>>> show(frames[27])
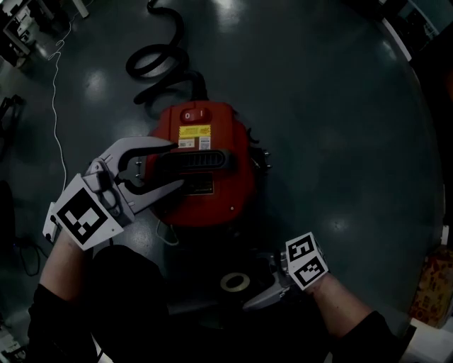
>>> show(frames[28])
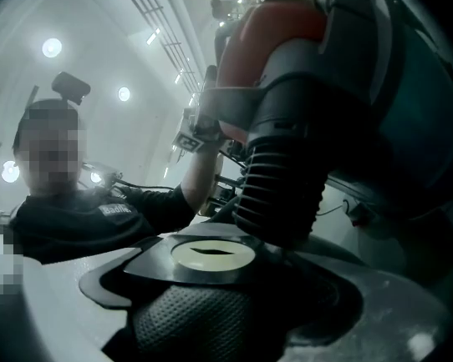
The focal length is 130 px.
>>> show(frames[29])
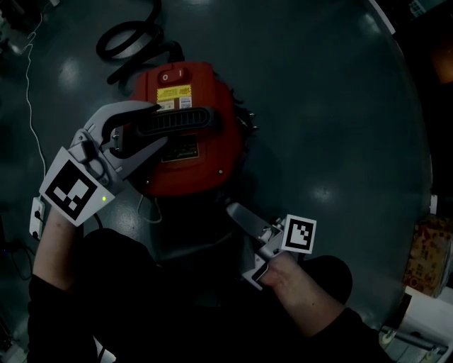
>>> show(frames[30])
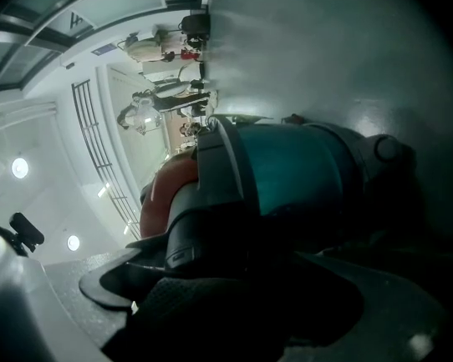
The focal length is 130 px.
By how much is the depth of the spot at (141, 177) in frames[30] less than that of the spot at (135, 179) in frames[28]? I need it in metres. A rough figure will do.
2.3 metres
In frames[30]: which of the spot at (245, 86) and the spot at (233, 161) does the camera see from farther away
The spot at (245, 86)
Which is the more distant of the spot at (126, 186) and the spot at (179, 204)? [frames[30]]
The spot at (126, 186)
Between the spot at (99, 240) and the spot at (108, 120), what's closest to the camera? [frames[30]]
The spot at (108, 120)
